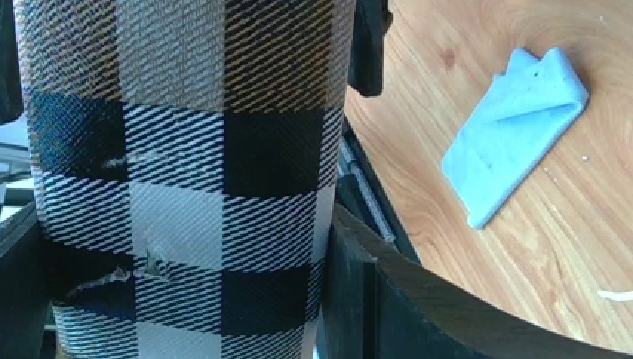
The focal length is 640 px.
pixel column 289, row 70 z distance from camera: 10.6 cm.
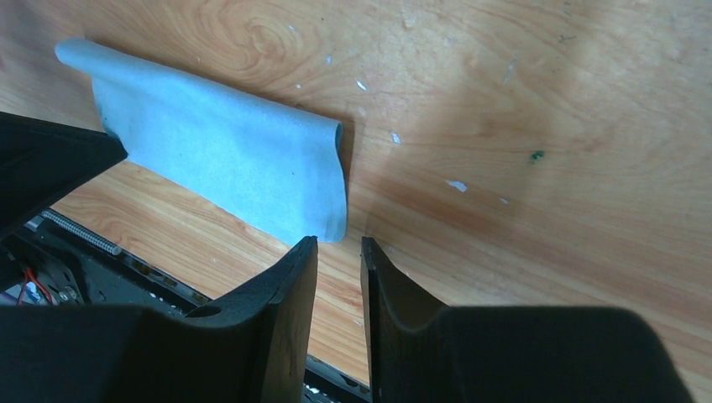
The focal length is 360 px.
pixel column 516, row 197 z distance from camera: 11.4 cm.
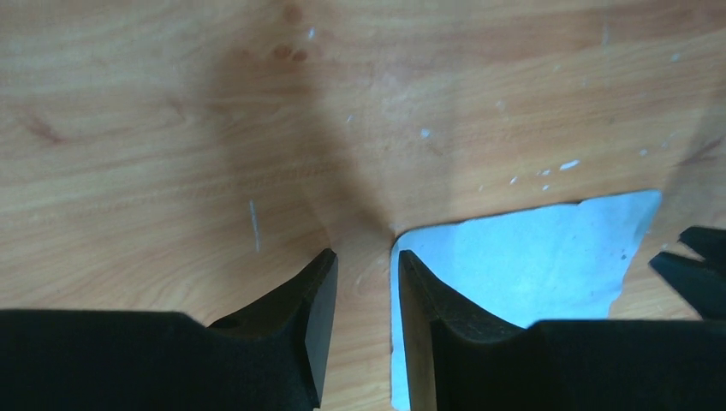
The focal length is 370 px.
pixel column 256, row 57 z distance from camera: 10.8 cm.
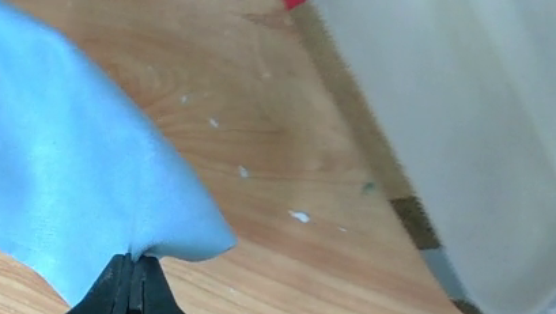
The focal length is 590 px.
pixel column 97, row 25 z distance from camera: 21.3 cm.
